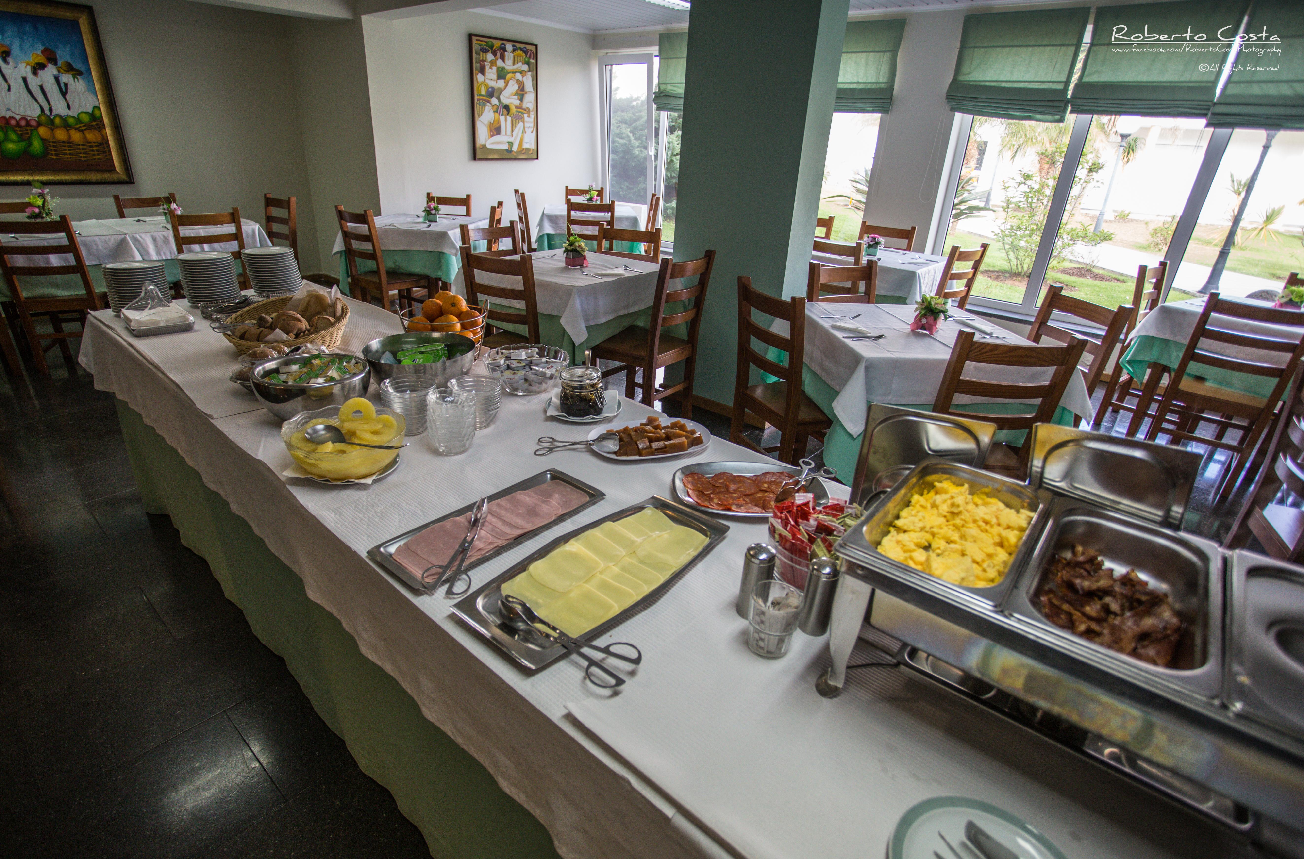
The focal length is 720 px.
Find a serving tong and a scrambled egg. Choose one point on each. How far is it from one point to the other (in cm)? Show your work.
Serving tong: pixel (563, 640), depth ≈ 93.9 cm
Scrambled egg: pixel (956, 535), depth ≈ 94.3 cm
Gap in the image plane ≈ 53.2 cm
Depth gap = 94.3 − 93.9 = 0.4 cm
Straight-line distance = √(gap in the image plane² + depth gap²) = √(53.2² + 0.4²) = 53.2 cm
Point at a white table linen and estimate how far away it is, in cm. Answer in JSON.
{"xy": [900, 361], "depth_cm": 223.5}
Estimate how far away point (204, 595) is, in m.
2.04
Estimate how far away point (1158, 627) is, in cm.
81.3
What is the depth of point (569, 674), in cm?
91.3
